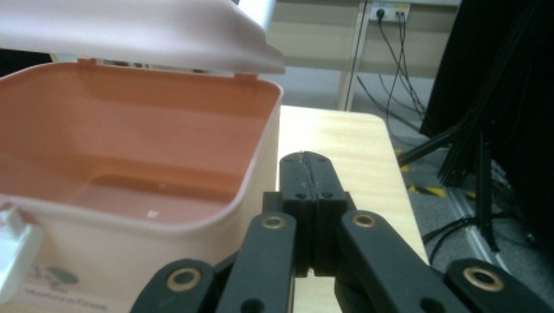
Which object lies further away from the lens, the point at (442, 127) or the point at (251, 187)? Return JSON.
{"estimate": "point at (442, 127)"}
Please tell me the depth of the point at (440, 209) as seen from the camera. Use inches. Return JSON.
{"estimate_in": 44.5}
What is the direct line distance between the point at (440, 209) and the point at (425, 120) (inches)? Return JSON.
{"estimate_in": 16.4}
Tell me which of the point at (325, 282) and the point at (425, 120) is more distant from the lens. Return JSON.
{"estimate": "point at (425, 120)"}
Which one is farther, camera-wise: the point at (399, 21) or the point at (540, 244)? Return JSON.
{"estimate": "point at (399, 21)"}
